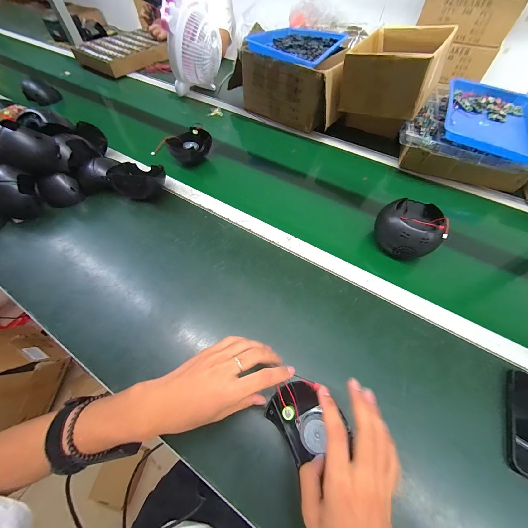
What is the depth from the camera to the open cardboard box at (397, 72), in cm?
69.8
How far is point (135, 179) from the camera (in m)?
0.559
